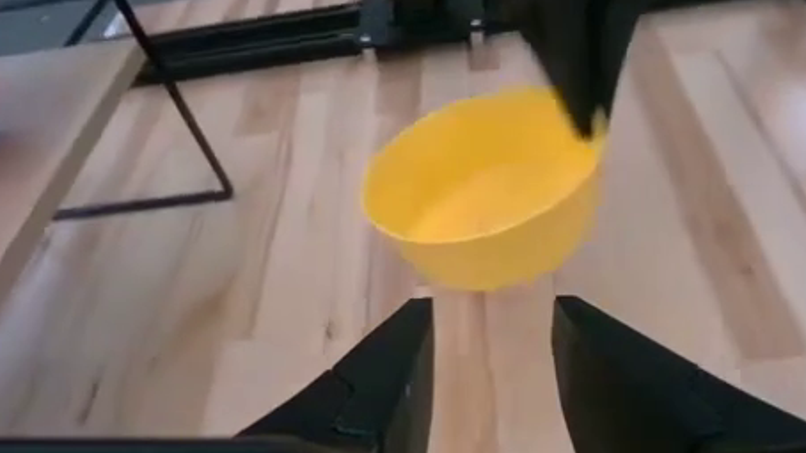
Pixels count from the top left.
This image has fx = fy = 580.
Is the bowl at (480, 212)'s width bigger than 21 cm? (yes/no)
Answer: no
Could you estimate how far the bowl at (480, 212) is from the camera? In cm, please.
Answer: about 30.5 cm
